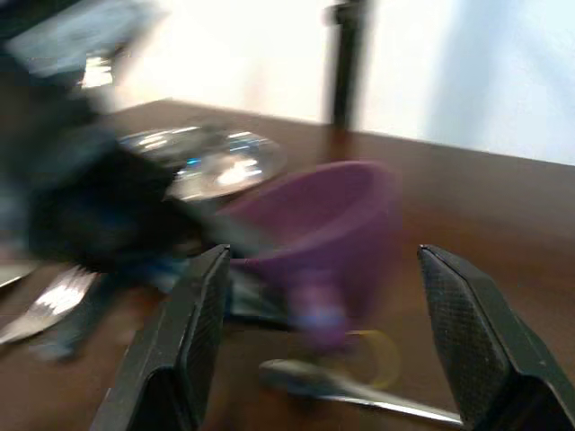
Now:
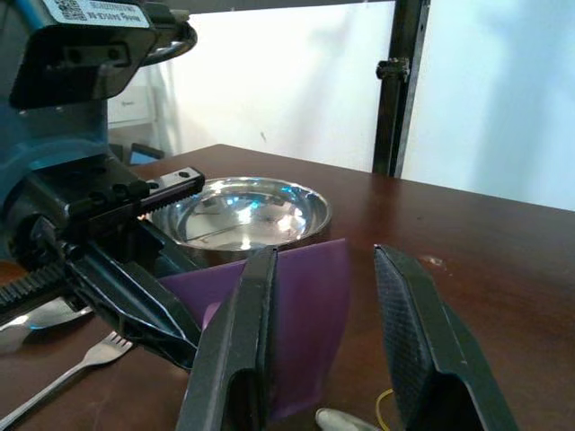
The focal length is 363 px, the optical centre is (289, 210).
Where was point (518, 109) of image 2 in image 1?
[469, 54]
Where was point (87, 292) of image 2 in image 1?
on the gripper
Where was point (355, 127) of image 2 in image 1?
[307, 77]
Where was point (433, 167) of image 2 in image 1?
[386, 117]
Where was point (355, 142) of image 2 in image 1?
[307, 92]
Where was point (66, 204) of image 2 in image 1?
out of view
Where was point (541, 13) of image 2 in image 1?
out of view
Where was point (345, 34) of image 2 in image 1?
out of view
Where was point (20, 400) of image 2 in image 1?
out of view
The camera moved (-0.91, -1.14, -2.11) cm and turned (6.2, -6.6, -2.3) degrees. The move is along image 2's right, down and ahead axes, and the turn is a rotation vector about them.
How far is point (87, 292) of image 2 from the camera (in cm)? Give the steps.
In image 1: it moves with the camera, so can't triangulate
Depth by eye: about 13.4 cm
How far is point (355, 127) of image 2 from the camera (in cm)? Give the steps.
In image 1: (307, 77)
Lens distortion: small
Without the rotation = (307, 77) rotated by (-6.2, 6.6, 2.3) degrees = (353, 120)
Shift in y = 120 - 127 = -7 px, too small to triangulate
Depth by eye: about 77.0 cm
